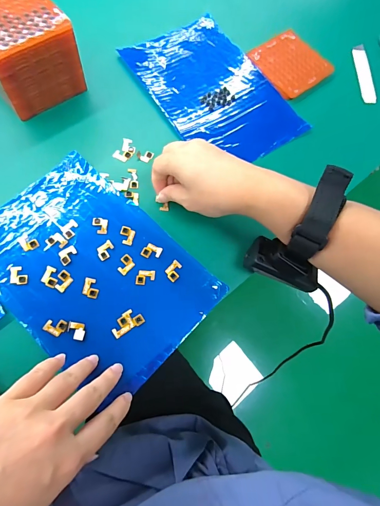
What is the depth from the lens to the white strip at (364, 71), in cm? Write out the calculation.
Edges: (357, 45), (371, 104)
True span parallel to the image plane ≈ 8.3 cm
Span in the image = sqrt((371 - 357)^2 + (104 - 45)^2) = 61 px
Focal length ≈ 300 px
Depth = focal length * true span / span in the image = 300 * 8.3 / 61 = 40.8 cm
